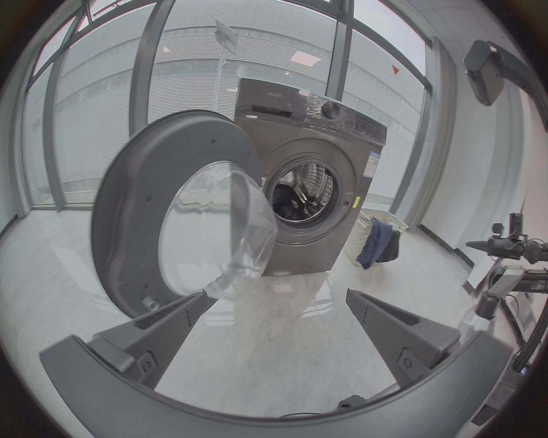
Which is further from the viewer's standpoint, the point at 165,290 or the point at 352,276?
the point at 352,276

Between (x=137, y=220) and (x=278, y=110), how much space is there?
0.441 meters

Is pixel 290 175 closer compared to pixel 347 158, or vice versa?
pixel 347 158

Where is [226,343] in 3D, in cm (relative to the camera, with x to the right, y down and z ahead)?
(-18.0, 47.3, 44.1)

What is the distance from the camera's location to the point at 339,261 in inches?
37.64

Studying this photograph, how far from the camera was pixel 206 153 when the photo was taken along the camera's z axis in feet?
0.650

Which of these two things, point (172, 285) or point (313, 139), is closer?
point (172, 285)

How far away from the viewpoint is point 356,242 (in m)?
0.917

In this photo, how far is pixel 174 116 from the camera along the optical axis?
142 mm

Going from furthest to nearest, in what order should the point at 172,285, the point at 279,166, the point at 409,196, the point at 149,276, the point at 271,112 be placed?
the point at 409,196 > the point at 279,166 > the point at 271,112 > the point at 172,285 > the point at 149,276

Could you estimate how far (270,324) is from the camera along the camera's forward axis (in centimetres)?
54.3

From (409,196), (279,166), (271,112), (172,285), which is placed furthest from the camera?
(409,196)

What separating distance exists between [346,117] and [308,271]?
75.5cm

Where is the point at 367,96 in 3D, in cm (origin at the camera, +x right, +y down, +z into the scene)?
(88.5, -116.1, 100.3)

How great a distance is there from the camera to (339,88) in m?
0.834

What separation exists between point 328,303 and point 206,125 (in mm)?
835

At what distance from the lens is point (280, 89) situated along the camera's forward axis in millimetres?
347

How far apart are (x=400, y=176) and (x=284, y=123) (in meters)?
2.093

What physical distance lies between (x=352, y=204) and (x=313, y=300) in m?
0.504

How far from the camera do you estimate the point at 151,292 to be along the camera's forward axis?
159mm

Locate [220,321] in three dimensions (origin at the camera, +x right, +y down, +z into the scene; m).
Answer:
(-0.222, 0.424, 0.517)

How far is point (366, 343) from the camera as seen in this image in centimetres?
47.4

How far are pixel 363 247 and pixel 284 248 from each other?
0.551 meters
